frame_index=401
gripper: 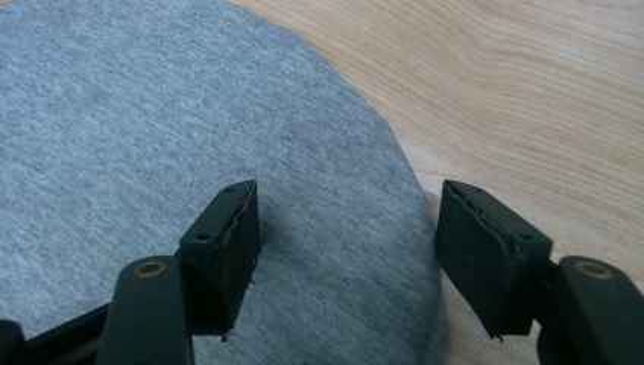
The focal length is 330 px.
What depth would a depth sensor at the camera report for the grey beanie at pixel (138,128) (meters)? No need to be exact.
0.12 meters
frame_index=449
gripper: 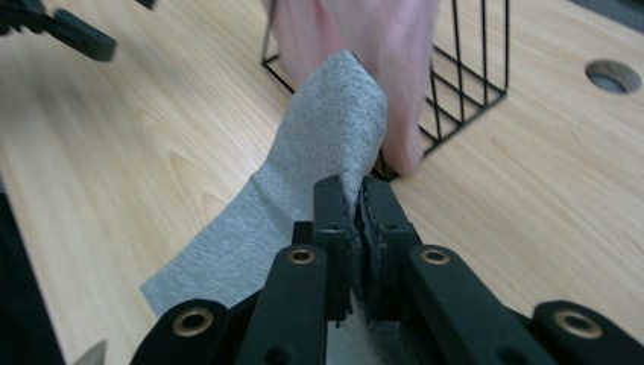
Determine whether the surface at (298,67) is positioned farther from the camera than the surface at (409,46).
yes
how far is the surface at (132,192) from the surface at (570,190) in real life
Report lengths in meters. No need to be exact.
0.36 meters
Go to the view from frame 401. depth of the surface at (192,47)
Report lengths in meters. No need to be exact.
0.12 meters
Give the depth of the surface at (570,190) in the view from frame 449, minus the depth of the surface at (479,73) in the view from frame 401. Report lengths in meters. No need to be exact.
0.14 meters
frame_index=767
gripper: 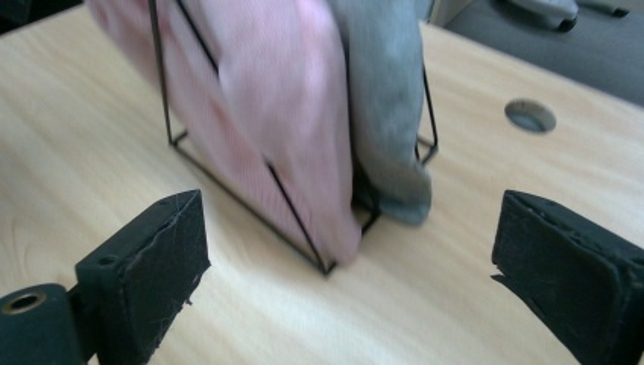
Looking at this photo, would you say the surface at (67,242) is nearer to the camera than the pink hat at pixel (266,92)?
no
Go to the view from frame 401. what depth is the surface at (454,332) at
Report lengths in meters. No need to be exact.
0.10 meters
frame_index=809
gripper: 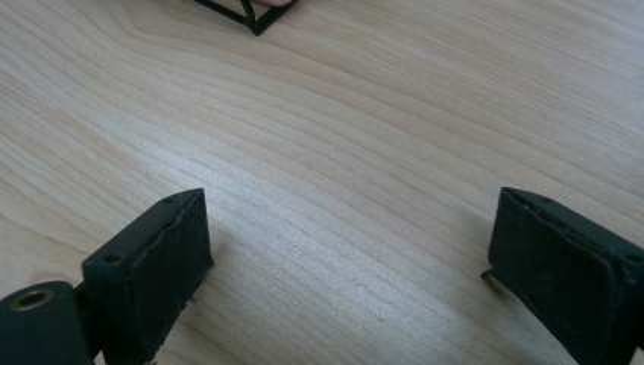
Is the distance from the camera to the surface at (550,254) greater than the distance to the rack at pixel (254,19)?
no
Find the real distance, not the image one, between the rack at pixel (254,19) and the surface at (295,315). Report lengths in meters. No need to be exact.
0.12 meters
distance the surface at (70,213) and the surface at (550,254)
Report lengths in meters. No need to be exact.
0.13 meters
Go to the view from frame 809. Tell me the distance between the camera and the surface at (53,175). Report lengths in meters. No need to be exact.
0.11 meters
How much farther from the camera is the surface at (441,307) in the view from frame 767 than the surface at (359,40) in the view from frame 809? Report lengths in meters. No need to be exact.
0.08 meters
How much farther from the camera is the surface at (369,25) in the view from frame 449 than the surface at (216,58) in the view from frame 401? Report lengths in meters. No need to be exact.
0.07 meters
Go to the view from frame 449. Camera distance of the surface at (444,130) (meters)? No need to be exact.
0.30 meters
